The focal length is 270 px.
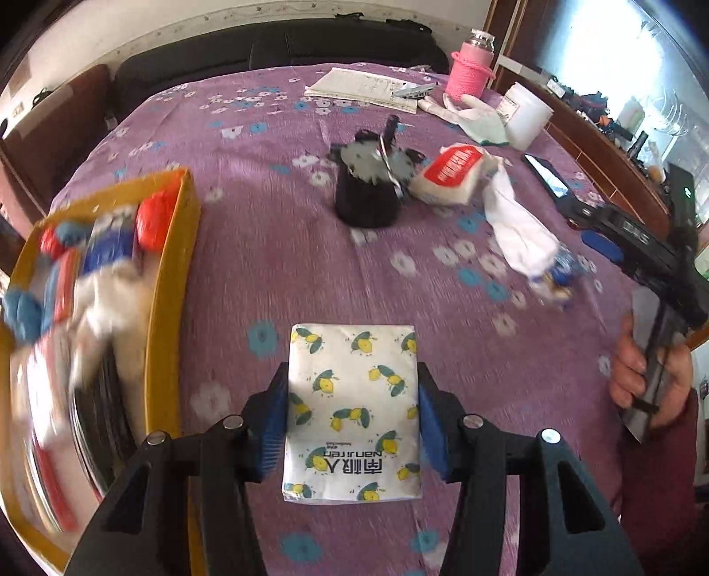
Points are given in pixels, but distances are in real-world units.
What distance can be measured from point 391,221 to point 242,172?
155 millimetres

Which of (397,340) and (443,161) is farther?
(443,161)

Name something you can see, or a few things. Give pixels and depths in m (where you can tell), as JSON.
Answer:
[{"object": "yellow box", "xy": [171, 284], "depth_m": 0.139}, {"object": "pink bottle", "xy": [470, 67]}, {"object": "red-and-white tissue pack", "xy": [452, 175], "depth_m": 0.224}, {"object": "black cup", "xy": [368, 191], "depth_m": 0.180}]

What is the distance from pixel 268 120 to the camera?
0.29 m

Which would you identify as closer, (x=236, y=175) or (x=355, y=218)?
(x=355, y=218)

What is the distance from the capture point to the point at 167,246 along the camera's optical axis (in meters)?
0.14

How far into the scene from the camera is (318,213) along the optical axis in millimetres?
217

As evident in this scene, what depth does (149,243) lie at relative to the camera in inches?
5.99

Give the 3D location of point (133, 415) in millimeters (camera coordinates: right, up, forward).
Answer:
(-137, -73, 117)

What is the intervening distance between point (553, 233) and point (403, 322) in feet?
0.80

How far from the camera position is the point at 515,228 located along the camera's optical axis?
0.687 ft

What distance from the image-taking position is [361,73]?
427 mm

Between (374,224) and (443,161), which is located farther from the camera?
(443,161)

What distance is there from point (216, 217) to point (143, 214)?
66 millimetres

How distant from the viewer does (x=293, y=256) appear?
0.19 metres

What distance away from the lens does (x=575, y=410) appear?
0.504ft

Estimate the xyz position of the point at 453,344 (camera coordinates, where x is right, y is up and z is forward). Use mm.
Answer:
(67, -31, 173)

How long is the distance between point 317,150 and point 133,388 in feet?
0.91
